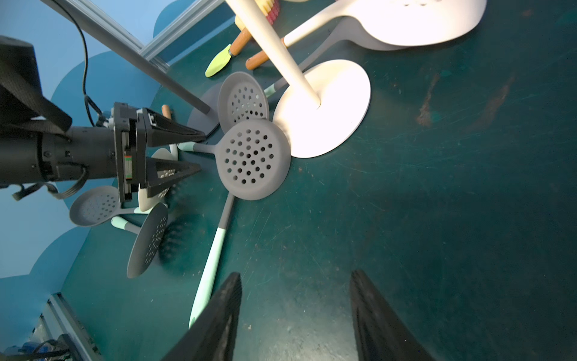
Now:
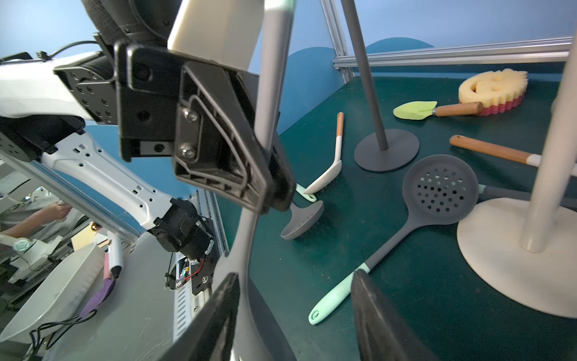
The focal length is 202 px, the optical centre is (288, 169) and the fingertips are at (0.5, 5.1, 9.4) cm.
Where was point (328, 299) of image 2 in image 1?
[199, 295]
